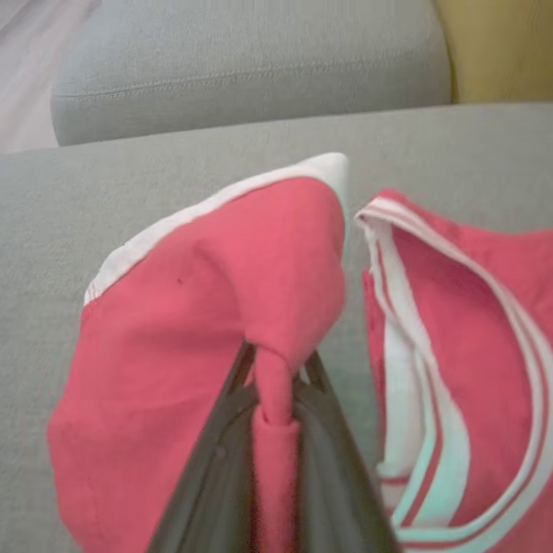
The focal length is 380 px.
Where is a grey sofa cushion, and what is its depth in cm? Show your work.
Pixel: (188, 64)
Edge pixels: (57, 75), (441, 33)
Span in the image = sqrt((441 - 57)^2 + (75 - 33)^2) = 386 px
Real span: about 52.2 cm
Depth = focal length * real span / span in the image = 380 * 52.2 / 386 = 51.4 cm
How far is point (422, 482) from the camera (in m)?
0.15
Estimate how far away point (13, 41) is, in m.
1.54
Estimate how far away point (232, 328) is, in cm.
10.9
